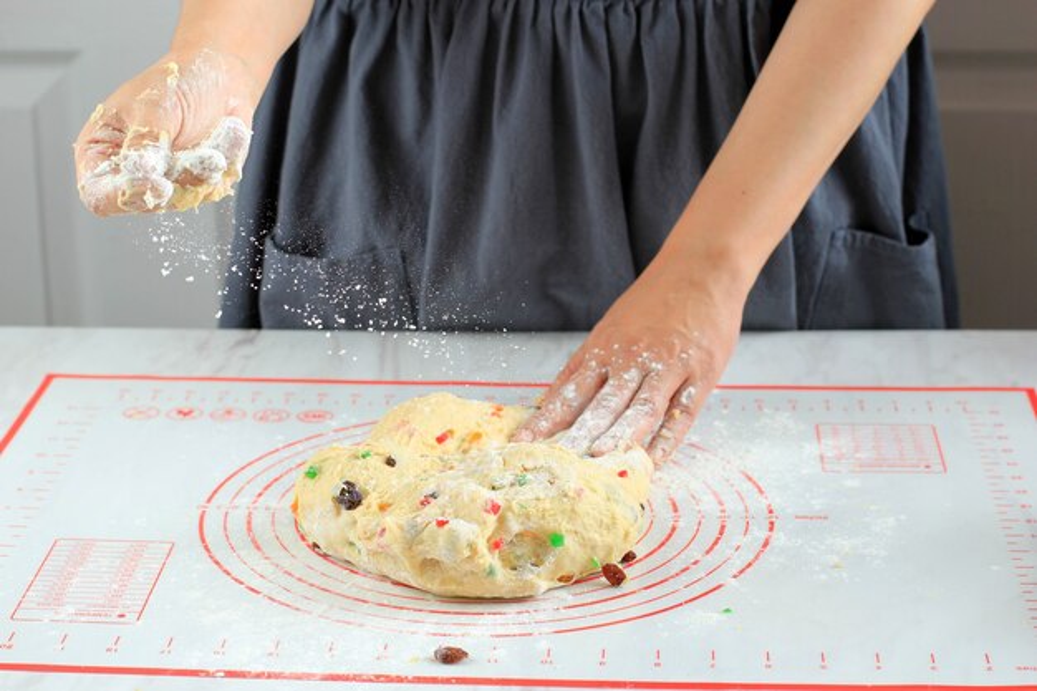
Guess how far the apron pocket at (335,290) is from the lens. 1.62m.
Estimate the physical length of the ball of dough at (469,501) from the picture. 0.18m.
